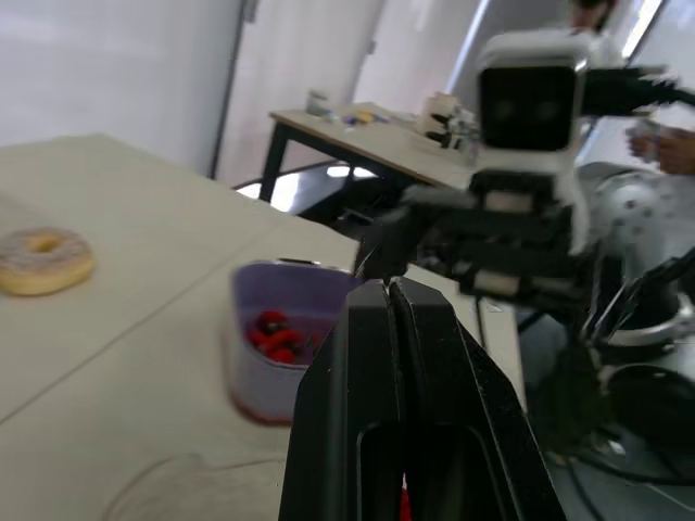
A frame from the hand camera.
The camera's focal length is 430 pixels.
Estimate depth: pixel (507, 393). (in centimeters) Digits only.

6.3

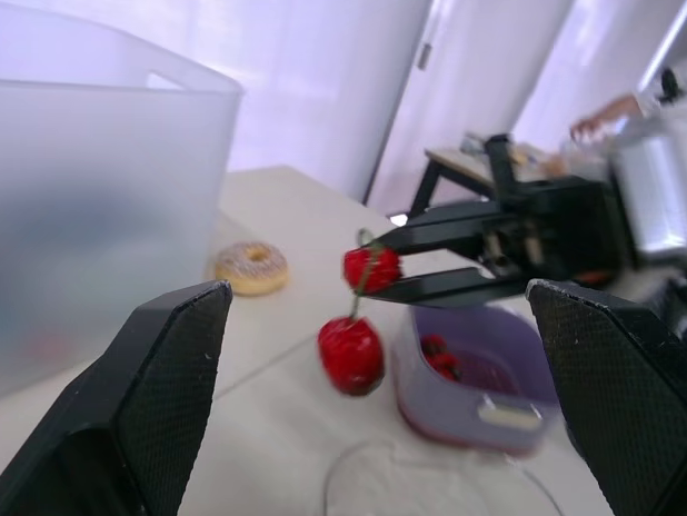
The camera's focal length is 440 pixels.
Estimate depth: pixel (419, 232). (in centimeters) Digits only.

17.6

